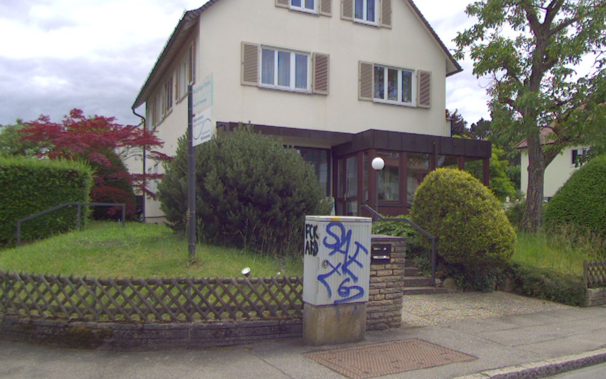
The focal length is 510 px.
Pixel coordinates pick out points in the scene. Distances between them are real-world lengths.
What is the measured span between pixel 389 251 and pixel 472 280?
3968 millimetres

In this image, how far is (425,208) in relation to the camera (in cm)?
1045

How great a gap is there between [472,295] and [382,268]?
3.00 meters

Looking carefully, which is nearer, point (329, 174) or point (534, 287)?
point (534, 287)

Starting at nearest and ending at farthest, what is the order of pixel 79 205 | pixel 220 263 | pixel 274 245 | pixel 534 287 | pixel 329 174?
pixel 220 263 < pixel 274 245 < pixel 534 287 < pixel 79 205 < pixel 329 174

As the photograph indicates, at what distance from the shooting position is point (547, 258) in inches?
391

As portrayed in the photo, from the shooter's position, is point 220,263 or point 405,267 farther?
point 405,267

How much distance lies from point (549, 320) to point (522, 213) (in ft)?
35.1

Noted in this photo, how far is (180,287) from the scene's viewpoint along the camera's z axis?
559 centimetres

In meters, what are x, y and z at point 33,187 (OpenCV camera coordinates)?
(-7.05, -0.04, 13.22)

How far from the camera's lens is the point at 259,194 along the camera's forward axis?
8.32 meters

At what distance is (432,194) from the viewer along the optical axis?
1012cm

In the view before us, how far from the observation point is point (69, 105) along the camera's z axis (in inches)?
651

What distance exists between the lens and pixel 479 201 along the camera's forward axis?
9.54 metres

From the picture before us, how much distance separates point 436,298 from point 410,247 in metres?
2.50

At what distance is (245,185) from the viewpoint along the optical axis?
27.1 feet

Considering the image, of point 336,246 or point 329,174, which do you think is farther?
point 329,174

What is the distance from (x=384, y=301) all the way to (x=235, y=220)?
9.92 ft

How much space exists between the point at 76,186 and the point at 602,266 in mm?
12495

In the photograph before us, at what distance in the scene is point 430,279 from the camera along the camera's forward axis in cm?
981

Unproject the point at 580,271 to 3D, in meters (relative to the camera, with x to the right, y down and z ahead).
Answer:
(4.97, 1.42, 9.22)

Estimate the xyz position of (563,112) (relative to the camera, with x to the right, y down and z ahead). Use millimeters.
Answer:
(8377, -2373, 16767)

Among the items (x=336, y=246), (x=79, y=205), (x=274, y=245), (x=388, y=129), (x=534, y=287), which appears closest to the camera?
(x=336, y=246)
